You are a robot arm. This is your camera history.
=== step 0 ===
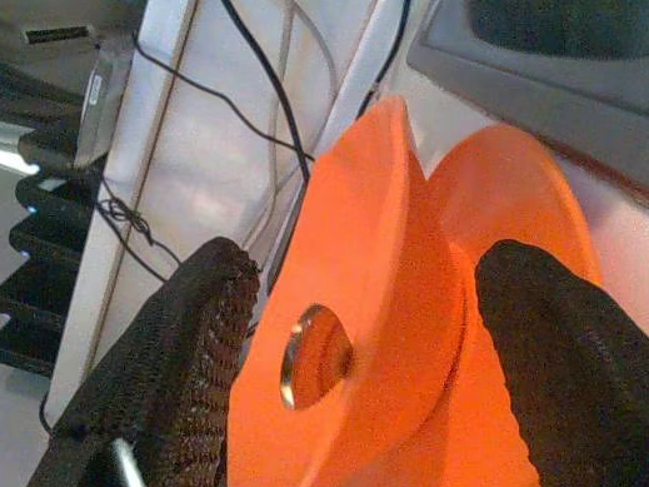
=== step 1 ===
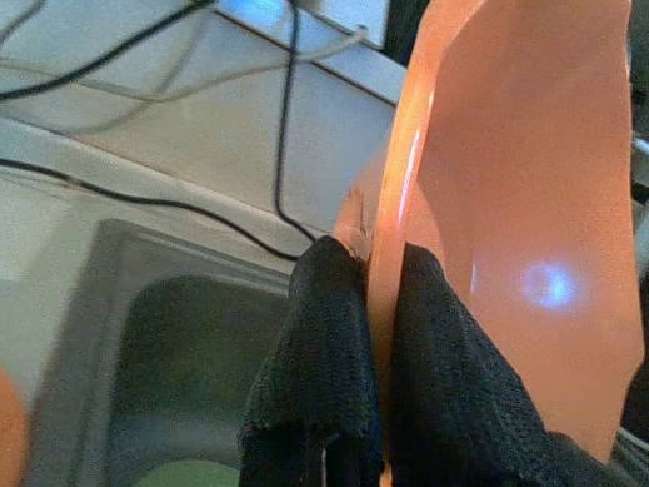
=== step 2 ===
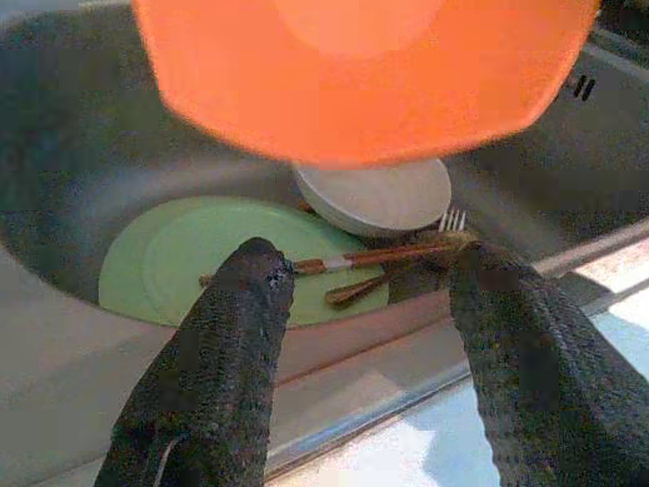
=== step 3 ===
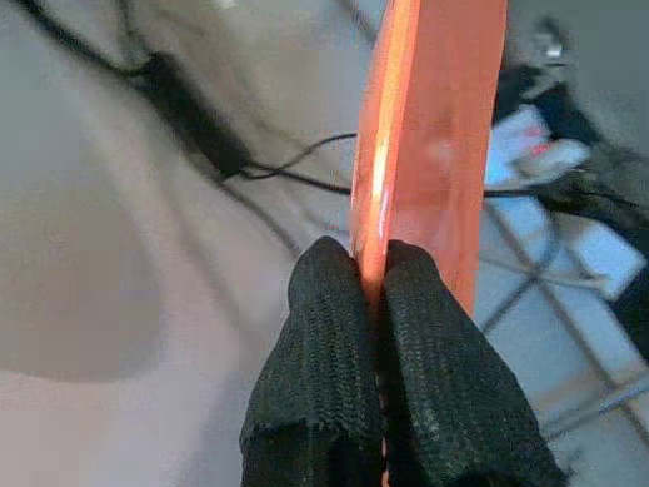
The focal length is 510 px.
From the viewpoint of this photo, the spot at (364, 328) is 7.1 centimeters away.
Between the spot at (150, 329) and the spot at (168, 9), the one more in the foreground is the spot at (150, 329).
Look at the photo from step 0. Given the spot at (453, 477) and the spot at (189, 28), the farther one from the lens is the spot at (189, 28).
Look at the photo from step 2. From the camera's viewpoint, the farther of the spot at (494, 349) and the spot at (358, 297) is the spot at (358, 297).
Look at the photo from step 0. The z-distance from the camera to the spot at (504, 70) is 25.7 centimeters.
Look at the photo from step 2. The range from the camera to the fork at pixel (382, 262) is 42.1 centimeters.
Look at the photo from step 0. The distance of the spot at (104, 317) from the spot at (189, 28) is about 36.8 centimeters.
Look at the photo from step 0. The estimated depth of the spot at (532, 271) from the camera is 8.6 centimeters.
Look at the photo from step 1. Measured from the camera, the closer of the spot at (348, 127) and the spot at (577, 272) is the spot at (577, 272).
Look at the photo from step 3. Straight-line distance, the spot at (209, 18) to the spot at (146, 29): 6.2 centimeters.
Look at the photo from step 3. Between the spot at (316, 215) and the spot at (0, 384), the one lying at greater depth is the spot at (316, 215).
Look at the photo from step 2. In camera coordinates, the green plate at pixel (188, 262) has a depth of 39.7 centimeters.
